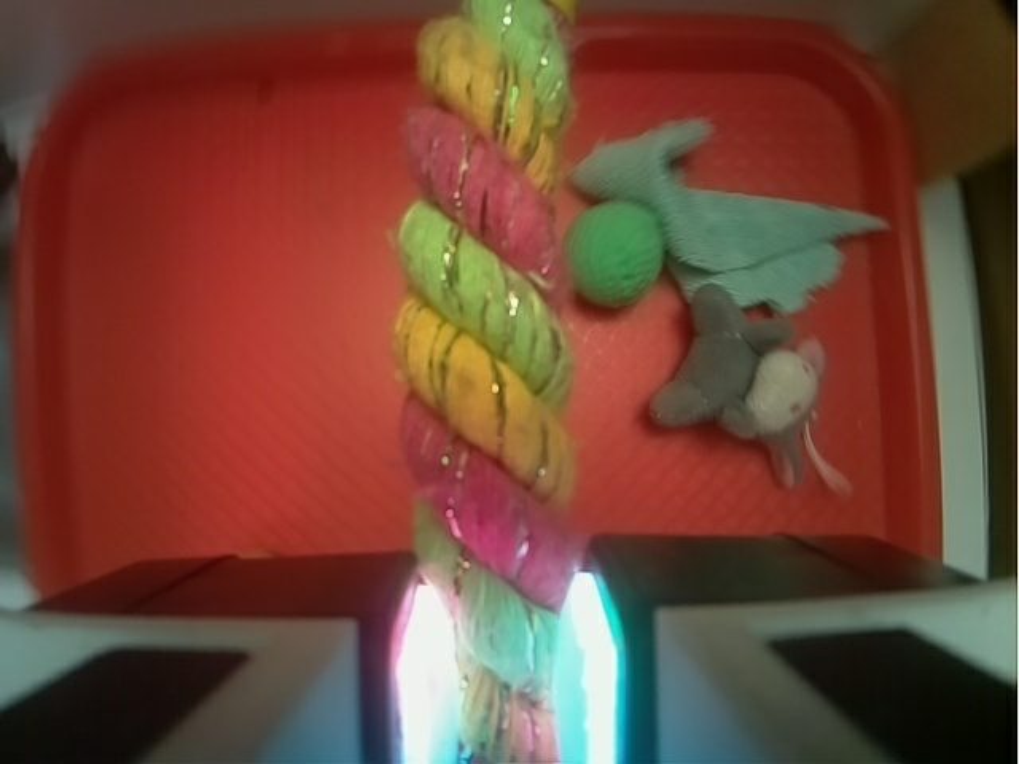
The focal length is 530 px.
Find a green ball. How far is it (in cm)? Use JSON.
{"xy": [613, 242], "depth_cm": 19.3}
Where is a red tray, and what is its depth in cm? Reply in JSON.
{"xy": [217, 190], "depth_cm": 24.0}
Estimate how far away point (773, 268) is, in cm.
22.4
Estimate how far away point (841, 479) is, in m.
0.23
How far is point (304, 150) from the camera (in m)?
0.24
